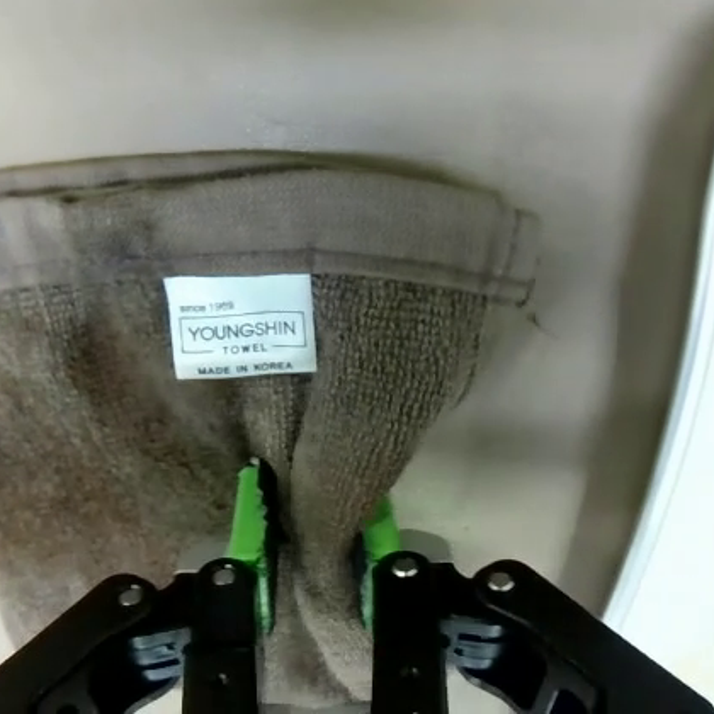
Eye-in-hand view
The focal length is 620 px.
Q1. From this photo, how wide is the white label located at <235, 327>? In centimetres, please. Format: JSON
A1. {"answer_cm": 2}

